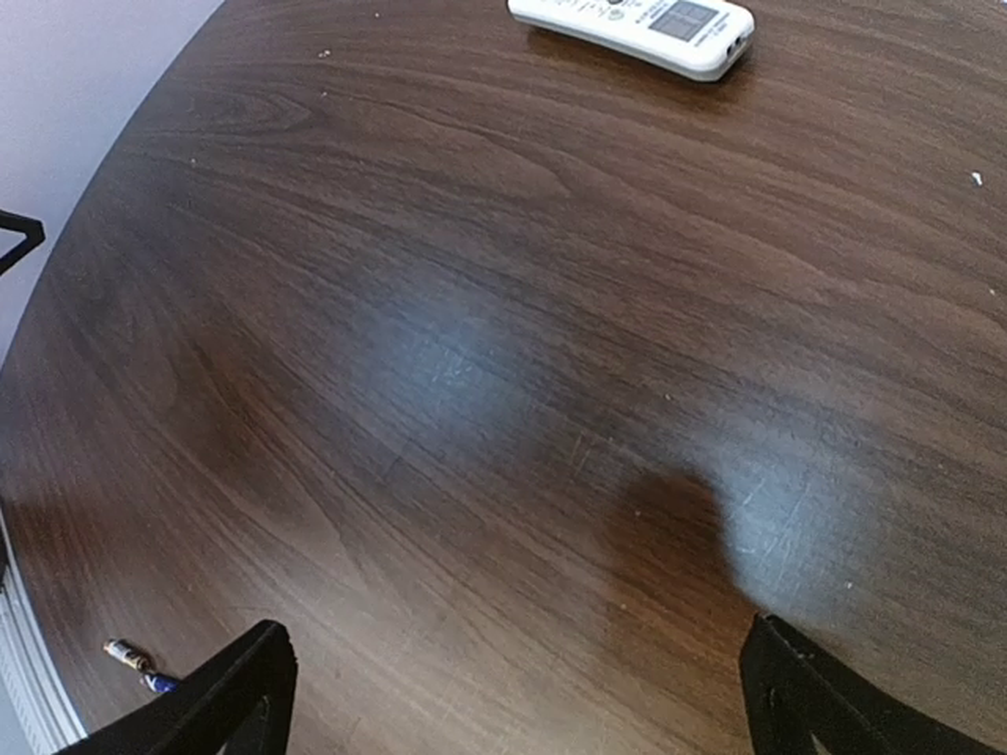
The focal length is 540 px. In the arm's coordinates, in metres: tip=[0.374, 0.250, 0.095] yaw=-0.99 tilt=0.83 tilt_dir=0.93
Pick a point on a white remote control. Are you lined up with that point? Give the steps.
White remote control: at (694, 38)
Where the gripper would land, going straight down: (605, 615)
Offset right in the picture ~ 0.067 m
Offset up in the picture ~ 0.225 m
Picture right, in the arm's axes = (cos(yaw), sin(yaw)) = (cos(-0.99), sin(-0.99)) = (0.549, -0.836)
Picture up, in the arm's axes = (-sin(yaw), cos(yaw)) = (0.836, 0.549)
Move = offset right * picture right + offset up * picture up = 0.067 * (0.549, -0.836) + 0.225 * (0.836, 0.549) = (0.225, 0.068) m
Goal = tip + move = (0.374, 0.250) + (0.225, 0.068) = (0.599, 0.318) m
Distance to move = sqrt(0.225**2 + 0.068**2) = 0.235 m
Lined up (within 0.02 m)? 0.235 >= 0.02, so no
